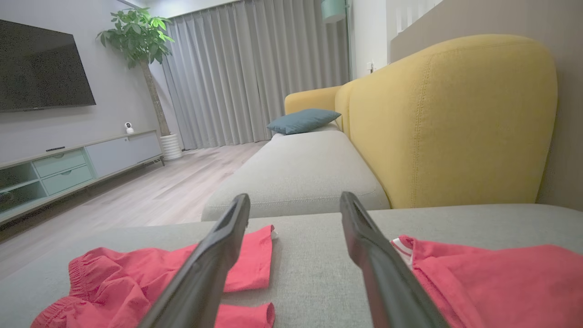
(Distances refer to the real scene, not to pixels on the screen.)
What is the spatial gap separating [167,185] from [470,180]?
88.61 inches

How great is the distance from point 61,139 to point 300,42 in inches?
123.07

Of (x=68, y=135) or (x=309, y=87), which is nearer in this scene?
(x=68, y=135)

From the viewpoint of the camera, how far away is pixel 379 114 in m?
0.713

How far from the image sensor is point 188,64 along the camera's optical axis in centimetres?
355.4

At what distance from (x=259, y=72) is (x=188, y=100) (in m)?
1.300

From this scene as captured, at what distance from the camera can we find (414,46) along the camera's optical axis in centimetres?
115.6

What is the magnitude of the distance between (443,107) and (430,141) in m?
0.072

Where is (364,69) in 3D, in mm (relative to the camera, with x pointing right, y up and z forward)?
(773, 1217, 2398)

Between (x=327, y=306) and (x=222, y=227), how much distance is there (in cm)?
20.1

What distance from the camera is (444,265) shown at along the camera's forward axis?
0.207 meters

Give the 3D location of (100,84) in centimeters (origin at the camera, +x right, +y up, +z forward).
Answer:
(-222.5, 113.1, 252.6)

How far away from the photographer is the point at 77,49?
7.189 ft

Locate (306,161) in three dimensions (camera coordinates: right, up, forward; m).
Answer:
(0.054, 0.081, 0.859)

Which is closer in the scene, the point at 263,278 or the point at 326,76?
the point at 263,278

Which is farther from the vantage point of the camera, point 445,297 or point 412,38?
point 412,38

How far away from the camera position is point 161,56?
289.6 cm

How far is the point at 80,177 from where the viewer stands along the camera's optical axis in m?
1.939

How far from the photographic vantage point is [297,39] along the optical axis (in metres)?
3.282

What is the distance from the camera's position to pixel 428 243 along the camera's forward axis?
0.816 ft

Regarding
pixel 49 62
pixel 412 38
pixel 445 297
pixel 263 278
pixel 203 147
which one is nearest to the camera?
pixel 445 297

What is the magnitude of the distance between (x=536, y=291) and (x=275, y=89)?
12.273 ft

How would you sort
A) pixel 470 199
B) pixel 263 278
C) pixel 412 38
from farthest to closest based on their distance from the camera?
pixel 412 38, pixel 470 199, pixel 263 278
